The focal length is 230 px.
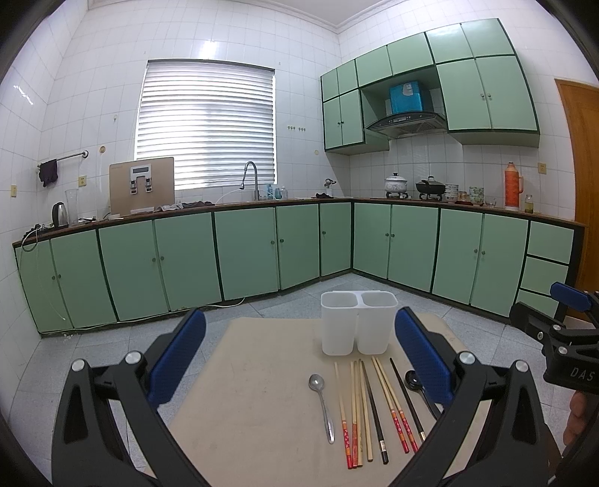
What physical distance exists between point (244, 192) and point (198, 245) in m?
0.866

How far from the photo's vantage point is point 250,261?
1720 millimetres

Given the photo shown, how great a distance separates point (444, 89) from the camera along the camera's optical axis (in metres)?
1.238

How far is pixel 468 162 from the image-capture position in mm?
1593

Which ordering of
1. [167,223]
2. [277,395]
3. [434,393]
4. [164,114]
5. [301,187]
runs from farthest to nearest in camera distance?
1. [301,187]
2. [164,114]
3. [167,223]
4. [277,395]
5. [434,393]

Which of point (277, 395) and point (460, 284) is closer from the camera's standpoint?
point (277, 395)

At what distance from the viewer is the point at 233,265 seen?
5.442 feet

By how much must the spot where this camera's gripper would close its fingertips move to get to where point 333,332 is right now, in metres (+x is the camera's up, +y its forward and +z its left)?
(-0.131, 0.288, -0.063)

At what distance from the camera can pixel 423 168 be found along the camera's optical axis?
6.637ft

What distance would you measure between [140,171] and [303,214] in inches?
54.28

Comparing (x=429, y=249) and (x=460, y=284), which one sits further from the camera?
(x=429, y=249)

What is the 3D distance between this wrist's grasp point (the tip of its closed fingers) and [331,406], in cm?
28.6

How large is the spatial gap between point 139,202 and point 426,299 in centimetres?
236.9

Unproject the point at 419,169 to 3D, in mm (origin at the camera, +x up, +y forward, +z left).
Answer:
(799, 2078, -1228)

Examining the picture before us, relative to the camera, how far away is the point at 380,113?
2.170 m

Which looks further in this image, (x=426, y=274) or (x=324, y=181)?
(x=324, y=181)

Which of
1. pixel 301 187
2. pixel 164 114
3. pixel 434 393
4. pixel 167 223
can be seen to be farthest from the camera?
pixel 301 187

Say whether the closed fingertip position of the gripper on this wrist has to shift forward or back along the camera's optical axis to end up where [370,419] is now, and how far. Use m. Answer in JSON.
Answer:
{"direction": "forward", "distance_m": 0.136}

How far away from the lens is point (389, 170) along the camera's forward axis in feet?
7.889

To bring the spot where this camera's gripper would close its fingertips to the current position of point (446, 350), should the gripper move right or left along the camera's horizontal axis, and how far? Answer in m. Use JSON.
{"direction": "right", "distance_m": 0.059}

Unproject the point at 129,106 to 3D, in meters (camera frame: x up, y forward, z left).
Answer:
(1.257, 1.354, 1.549)

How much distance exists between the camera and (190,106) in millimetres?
1703

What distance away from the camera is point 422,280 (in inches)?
66.99

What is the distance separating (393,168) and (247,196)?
64.04 inches

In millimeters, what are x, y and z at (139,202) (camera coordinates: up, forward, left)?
(319, 1377, 1193)

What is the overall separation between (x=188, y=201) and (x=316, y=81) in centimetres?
215.0

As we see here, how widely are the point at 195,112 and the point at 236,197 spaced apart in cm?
95.5
